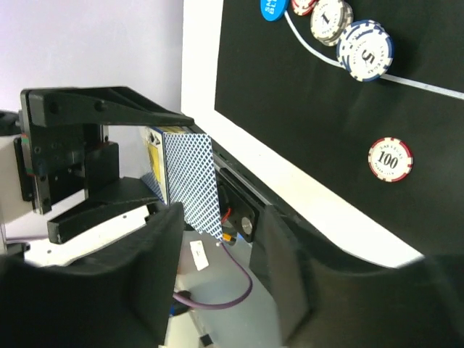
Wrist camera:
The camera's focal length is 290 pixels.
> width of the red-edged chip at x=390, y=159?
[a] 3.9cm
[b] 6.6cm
a
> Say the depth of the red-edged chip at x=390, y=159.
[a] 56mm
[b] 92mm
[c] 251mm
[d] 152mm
c
